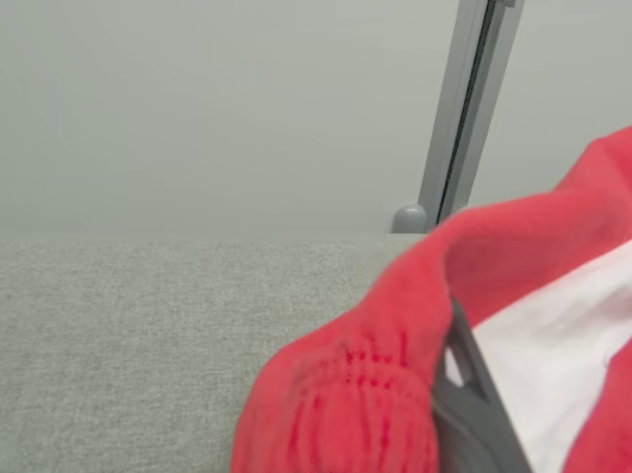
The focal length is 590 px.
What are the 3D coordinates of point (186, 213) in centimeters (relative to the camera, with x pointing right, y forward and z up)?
(-13.3, 66.4, 2.4)

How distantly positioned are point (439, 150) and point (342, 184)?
0.117 m

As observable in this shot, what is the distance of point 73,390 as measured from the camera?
9.21 inches

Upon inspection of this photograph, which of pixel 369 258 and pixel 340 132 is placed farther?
pixel 340 132

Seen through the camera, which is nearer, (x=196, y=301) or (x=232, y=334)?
(x=232, y=334)

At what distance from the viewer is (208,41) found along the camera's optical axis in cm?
57.5

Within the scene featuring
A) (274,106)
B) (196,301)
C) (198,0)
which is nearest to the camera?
(196,301)

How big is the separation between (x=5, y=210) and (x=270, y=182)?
10.13 inches

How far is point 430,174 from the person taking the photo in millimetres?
669

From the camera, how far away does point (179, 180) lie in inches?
25.38

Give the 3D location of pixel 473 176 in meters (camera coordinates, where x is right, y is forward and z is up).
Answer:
(0.185, 0.677, 0.072)

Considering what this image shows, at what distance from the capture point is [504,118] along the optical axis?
64.2cm

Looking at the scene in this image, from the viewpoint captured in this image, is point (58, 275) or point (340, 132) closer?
point (58, 275)

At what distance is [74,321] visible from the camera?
0.896 ft

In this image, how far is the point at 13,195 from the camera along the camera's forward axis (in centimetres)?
63.7

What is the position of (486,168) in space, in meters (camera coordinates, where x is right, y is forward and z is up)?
(0.200, 0.673, 0.082)

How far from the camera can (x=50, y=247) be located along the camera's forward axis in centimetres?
33.6

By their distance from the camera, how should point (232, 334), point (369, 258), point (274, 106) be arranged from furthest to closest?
point (274, 106), point (369, 258), point (232, 334)

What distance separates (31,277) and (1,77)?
345mm

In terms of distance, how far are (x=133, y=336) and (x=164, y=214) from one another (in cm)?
41.0

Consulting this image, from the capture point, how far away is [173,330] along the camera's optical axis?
0.270m

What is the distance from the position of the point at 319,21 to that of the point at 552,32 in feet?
0.800

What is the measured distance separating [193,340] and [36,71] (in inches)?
16.29
